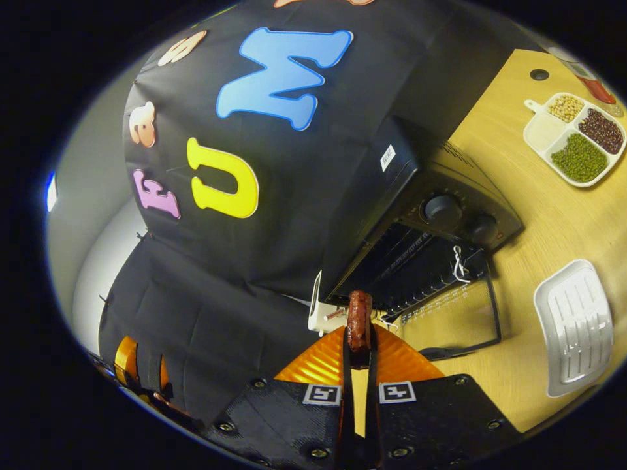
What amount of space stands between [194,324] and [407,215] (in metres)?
1.469

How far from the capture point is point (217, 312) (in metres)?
1.239

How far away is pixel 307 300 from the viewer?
97.4 centimetres

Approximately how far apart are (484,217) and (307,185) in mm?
465

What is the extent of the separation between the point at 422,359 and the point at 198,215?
0.903m

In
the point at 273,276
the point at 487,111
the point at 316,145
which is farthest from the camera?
the point at 273,276

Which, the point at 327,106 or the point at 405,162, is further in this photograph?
the point at 327,106

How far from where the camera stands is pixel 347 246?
296 mm

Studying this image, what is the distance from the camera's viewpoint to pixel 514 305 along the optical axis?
0.156 metres

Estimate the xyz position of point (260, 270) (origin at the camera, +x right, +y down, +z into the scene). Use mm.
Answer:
(-255, 186, 949)

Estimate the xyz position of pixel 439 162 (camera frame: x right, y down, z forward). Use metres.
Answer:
(0.117, -0.081, 0.162)

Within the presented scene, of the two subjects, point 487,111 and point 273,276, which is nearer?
point 487,111

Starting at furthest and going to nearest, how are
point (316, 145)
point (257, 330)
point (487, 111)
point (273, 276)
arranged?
point (257, 330), point (273, 276), point (316, 145), point (487, 111)

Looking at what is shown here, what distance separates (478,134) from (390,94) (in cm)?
21.0

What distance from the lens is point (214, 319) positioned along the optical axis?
1190 millimetres

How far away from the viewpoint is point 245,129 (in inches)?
18.13

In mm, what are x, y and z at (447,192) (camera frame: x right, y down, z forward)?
(124, -47, 164)

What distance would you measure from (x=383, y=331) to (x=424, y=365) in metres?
0.045

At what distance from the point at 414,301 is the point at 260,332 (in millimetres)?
1182

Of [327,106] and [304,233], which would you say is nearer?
[327,106]

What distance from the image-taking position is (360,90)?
329 mm

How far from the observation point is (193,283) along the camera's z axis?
3.739ft

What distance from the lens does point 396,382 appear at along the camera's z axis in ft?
0.208
